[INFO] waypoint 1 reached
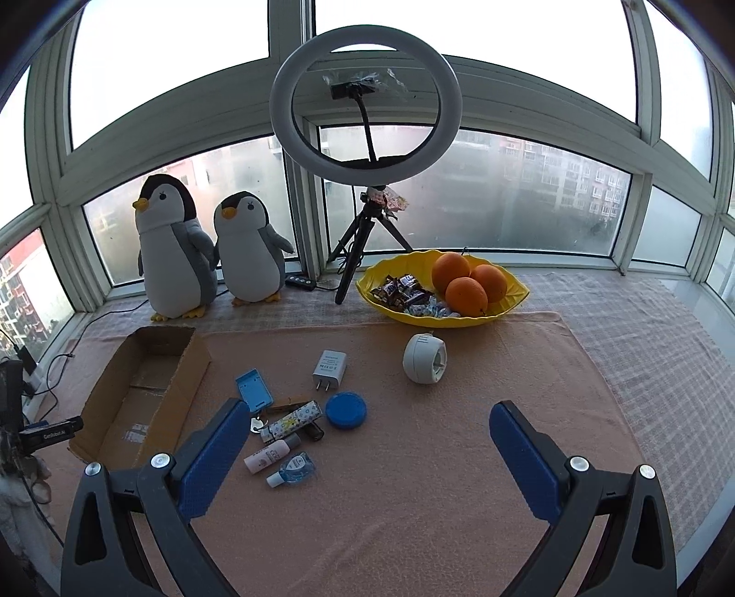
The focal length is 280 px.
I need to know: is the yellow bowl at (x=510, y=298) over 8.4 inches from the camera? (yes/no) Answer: yes
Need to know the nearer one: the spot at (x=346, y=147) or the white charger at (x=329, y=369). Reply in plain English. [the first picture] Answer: The white charger at (x=329, y=369), by the look of it.
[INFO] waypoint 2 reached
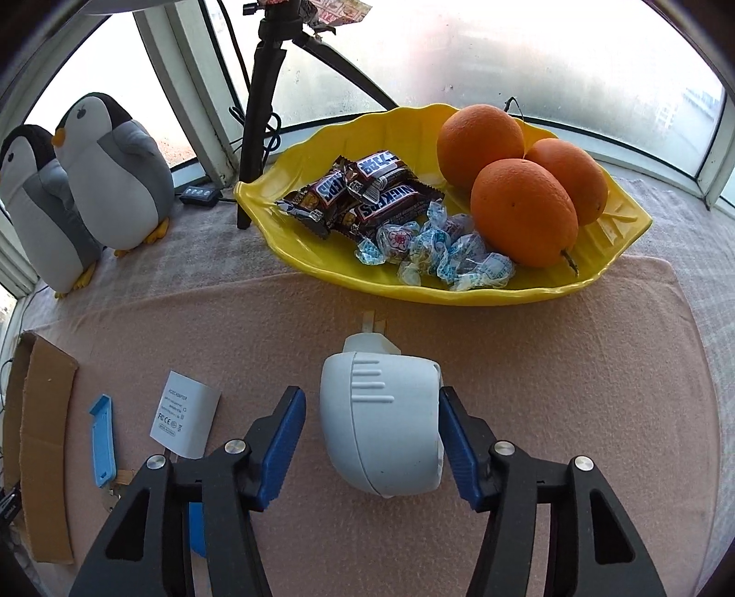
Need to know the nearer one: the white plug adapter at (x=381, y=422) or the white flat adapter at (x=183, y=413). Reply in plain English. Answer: Looks like the white plug adapter.
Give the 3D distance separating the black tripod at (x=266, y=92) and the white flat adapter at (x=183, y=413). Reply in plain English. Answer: Roughly 8.8 inches in a straight line.
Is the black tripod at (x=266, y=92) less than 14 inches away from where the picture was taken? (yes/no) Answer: yes
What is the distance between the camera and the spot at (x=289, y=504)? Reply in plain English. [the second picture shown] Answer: 4.9 inches from the camera.
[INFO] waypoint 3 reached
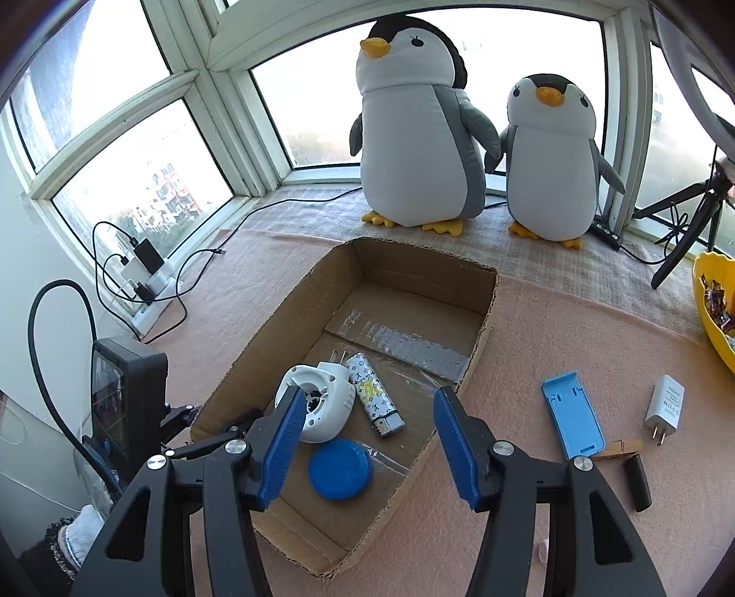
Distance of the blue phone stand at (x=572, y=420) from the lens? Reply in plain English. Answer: The camera is 6.9 inches from the blue phone stand at (x=572, y=420).
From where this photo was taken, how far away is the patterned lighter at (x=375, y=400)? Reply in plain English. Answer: Close to 9.0 inches.
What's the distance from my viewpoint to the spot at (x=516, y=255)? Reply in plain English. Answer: 12.0 inches from the camera.
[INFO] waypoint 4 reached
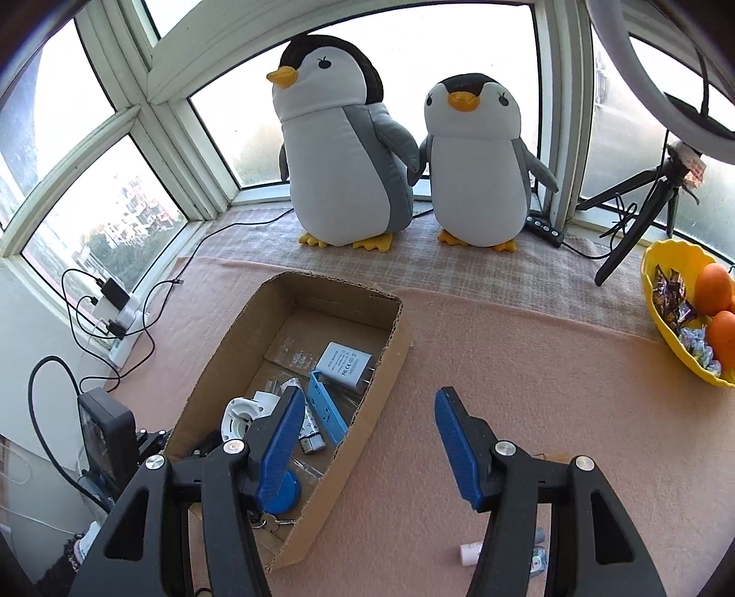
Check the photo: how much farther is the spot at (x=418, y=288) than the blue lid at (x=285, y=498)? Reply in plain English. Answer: 4.7 inches.
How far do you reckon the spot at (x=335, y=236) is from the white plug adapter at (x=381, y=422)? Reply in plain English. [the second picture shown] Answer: Roughly 5.6 inches.
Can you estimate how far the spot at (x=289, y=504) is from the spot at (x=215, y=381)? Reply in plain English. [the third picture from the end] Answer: About 3.6 inches.
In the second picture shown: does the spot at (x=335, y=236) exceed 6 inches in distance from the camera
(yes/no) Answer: yes
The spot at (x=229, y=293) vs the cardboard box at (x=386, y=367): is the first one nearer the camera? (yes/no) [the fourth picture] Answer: no
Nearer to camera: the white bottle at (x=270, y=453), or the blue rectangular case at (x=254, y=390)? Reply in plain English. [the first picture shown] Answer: Should be the white bottle.
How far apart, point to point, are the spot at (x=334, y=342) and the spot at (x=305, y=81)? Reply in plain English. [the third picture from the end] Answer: Close to 11.6 inches.
